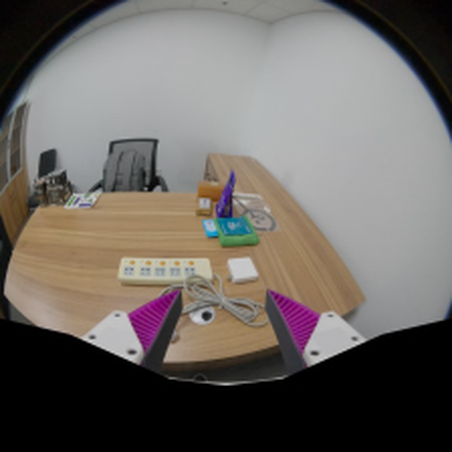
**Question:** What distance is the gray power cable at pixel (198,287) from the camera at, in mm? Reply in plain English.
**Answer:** Along the camera's viewing axis, the gray power cable at pixel (198,287) is 463 millimeters out.

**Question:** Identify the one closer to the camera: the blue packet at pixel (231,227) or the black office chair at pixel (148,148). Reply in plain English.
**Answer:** In the depth comparison of the blue packet at pixel (231,227) and the black office chair at pixel (148,148), the closer one is the blue packet.

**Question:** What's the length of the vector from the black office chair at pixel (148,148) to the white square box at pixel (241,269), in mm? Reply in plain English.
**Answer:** In the real scene, the black office chair at pixel (148,148) and the white square box at pixel (241,269) are separated by 1144 millimeters, point to point.

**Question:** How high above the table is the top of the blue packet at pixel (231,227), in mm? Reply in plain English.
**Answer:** Measured up from the table, the highest point of the blue packet at pixel (231,227) is at 31 millimeters.

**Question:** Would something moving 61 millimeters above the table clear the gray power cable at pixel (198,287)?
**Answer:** yes

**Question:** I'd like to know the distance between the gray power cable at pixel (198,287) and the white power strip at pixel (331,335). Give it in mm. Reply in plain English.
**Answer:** The gray power cable at pixel (198,287) and the white power strip at pixel (331,335) sit about 432 millimeters from each other.

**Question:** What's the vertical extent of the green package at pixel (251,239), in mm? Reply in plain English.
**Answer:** As it sits, the green package at pixel (251,239) is 26 millimeters tall.

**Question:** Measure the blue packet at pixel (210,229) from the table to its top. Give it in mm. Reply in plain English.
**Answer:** The blue packet at pixel (210,229) stands 21 millimeters high.

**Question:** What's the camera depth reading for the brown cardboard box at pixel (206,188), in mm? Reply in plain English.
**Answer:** The camera sees the brown cardboard box at pixel (206,188) at a depth of 787 millimeters.

